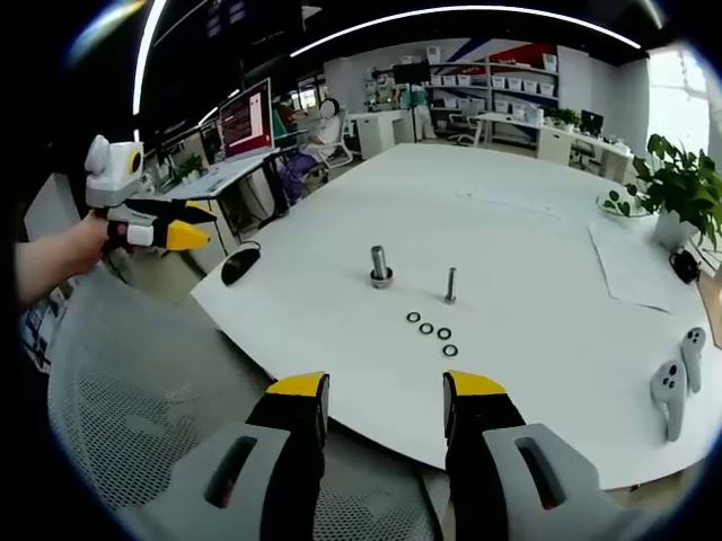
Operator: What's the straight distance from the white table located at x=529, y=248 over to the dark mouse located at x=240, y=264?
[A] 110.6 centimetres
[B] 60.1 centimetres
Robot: B
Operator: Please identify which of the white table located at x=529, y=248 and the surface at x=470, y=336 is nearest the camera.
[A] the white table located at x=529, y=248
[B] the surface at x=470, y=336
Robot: B
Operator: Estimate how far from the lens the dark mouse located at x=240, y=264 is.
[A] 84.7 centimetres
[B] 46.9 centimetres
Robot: B
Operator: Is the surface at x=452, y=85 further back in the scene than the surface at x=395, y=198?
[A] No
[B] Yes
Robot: B
